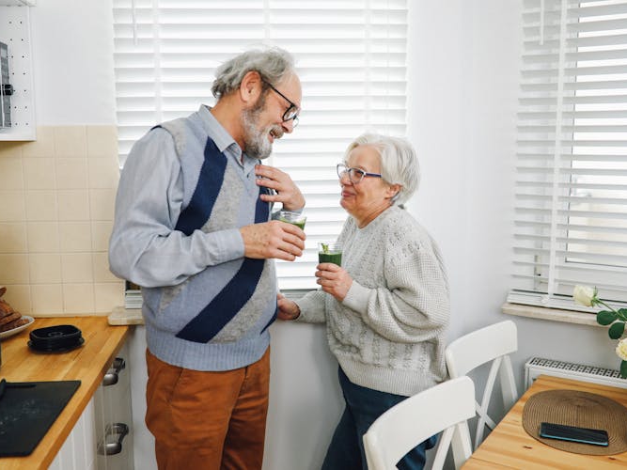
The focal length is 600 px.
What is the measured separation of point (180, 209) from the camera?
66.0 inches

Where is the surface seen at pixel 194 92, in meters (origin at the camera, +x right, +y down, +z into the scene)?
(-0.46, -0.55, 2.33)

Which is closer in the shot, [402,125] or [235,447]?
[235,447]

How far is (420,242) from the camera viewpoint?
1906mm

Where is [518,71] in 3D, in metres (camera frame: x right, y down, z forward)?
(0.80, -0.64, 2.39)

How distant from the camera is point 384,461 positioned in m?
1.30

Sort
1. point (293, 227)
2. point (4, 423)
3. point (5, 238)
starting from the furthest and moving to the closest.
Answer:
point (5, 238), point (293, 227), point (4, 423)

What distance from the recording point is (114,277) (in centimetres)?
229

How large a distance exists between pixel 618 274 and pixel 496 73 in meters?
0.91

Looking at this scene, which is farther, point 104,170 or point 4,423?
point 104,170

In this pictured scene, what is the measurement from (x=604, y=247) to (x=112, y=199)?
1924mm

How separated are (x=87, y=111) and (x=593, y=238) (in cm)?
202

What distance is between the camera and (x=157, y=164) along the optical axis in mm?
1598

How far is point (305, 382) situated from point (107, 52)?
1.49 m

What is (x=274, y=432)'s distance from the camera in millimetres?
2460

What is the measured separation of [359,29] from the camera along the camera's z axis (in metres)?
2.37

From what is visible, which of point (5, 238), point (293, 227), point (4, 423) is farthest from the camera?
point (5, 238)

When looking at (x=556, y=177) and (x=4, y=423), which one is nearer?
(x=4, y=423)

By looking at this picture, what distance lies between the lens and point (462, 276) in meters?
2.51

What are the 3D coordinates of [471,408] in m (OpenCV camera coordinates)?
(0.42, 0.46, 1.61)

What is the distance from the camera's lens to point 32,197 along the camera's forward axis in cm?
223

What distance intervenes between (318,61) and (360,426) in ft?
4.52

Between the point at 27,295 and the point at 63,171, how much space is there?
1.61 ft
